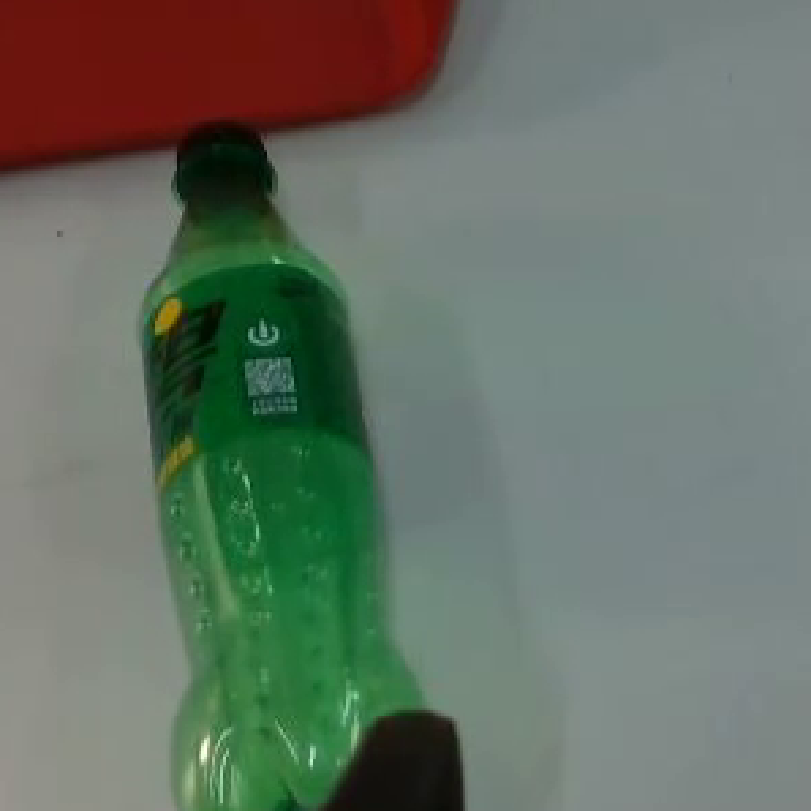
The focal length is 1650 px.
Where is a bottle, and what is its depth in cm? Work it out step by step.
Pixel: (268, 493)
Endpoints: (161, 511), (373, 495)
Apparent size = √((373 - 161)² + (511 - 495)²) = 213 px
Actual size ≈ 5.4 cm
Distance from the camera = focal length · actual size / apparent size = 1650 · 5.4 / 213 = 41.8 cm
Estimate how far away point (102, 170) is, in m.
0.574
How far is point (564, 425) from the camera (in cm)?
49.4
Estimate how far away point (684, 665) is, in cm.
44.1
